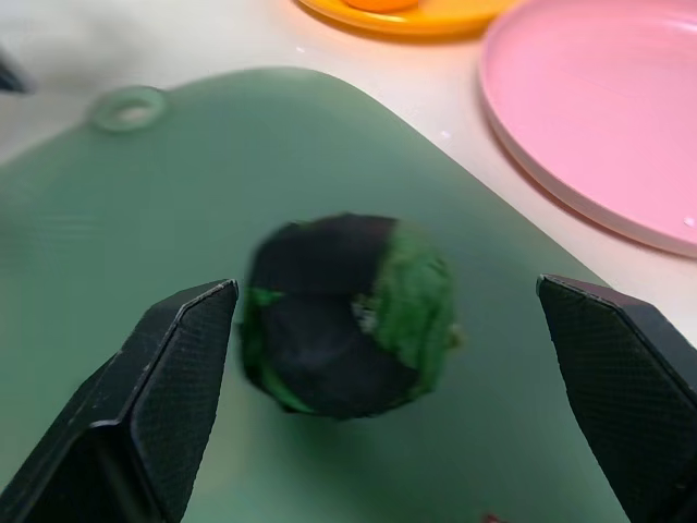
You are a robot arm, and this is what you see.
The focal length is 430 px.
the surface at x=192, y=453 depth value: 3 inches.
lens-to-surface at x=334, y=403 distance: 4 inches.
the surface at x=252, y=344/the surface at x=656, y=473 closer to camera: The surface at x=656, y=473.
the surface at x=571, y=29 ↔ the surface at x=192, y=453 distance: 12 inches.
the surface at x=571, y=29 depth value: 10 inches.
estimated depth of the surface at x=628, y=177: 8 inches.
